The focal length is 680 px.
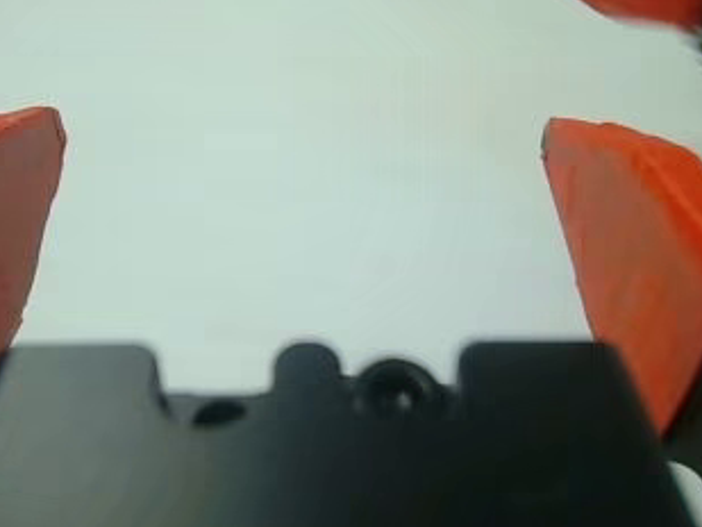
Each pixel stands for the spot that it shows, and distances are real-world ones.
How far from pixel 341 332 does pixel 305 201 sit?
82mm

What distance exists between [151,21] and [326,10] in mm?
129

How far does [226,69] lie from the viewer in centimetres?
41.4

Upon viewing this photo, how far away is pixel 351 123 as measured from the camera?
36.9cm

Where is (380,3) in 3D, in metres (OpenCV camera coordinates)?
(0.023, -0.198, 0.506)

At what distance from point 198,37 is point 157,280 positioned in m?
0.24

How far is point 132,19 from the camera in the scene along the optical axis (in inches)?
18.61

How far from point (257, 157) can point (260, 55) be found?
0.12 m

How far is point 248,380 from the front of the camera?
0.781 feet

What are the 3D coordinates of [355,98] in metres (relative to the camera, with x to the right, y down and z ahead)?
(0.003, -0.096, 0.392)

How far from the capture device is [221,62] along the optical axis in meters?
0.42

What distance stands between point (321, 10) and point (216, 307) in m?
0.31

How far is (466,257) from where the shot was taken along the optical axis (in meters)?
0.29

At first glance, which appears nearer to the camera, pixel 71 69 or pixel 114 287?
pixel 114 287

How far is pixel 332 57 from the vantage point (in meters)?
0.43

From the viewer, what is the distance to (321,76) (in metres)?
0.41

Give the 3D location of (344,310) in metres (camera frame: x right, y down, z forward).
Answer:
(-0.003, 0.017, 0.265)

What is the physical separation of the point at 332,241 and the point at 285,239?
2.1cm

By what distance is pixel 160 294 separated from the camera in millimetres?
266
